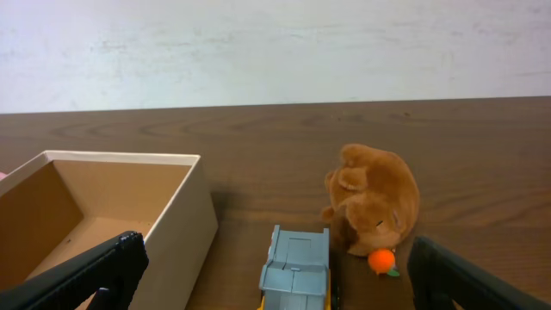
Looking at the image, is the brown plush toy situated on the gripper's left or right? right
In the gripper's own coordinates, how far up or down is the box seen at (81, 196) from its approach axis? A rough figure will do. 113 mm down
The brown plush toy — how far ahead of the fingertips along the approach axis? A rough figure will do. 130 mm
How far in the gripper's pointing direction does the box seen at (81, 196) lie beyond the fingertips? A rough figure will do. 206 mm
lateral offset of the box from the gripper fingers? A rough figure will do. 230 mm left
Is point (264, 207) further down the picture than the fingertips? no
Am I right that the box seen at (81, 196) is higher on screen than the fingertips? yes
